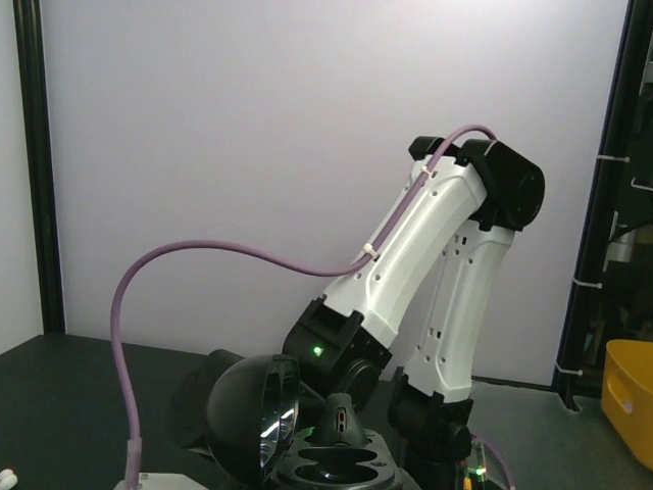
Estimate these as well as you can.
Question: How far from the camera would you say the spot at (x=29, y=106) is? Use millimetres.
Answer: The depth is 821mm.

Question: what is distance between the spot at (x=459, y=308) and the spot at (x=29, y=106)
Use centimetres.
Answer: Best guess: 84.2cm.

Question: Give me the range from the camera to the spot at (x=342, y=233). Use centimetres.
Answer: The camera is 78.9cm from the spot at (x=342, y=233).

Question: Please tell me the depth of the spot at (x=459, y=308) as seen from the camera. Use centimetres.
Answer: About 45.1cm.

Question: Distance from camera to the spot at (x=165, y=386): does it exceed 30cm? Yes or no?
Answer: Yes.

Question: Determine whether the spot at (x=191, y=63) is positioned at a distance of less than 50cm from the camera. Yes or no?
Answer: No.

